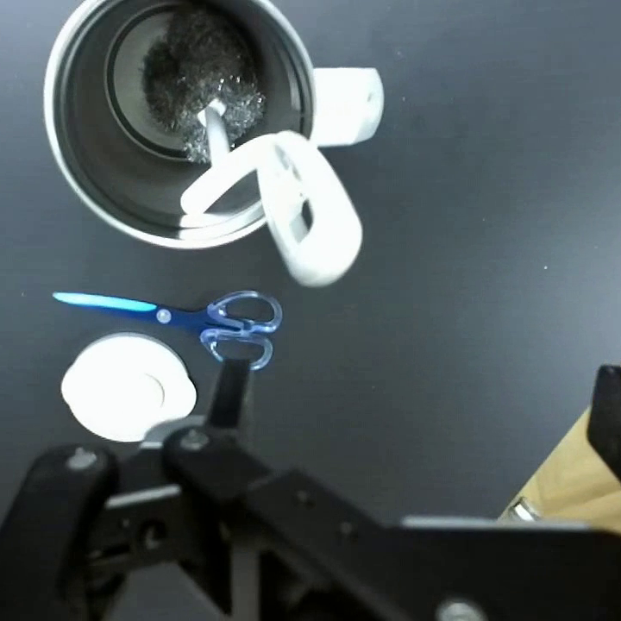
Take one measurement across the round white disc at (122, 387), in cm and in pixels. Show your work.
Physical span: about 9.1 cm
Edge pixels: (72, 414), (180, 357)
Apparent span = sqrt((180 - 72)^2 + (414 - 357)^2) = 122 px
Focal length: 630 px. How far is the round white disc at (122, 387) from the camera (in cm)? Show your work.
Distance from the camera = focal length * physical span / apparent span = 630 * 9.1 / 122 = 47.0 cm
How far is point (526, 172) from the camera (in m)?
0.476
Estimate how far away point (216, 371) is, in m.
0.489
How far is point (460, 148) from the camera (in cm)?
45.9
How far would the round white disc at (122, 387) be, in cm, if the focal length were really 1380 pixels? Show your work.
Distance from the camera = focal length * physical span / apparent span = 1380 * 9.1 / 122 = 102.9 cm
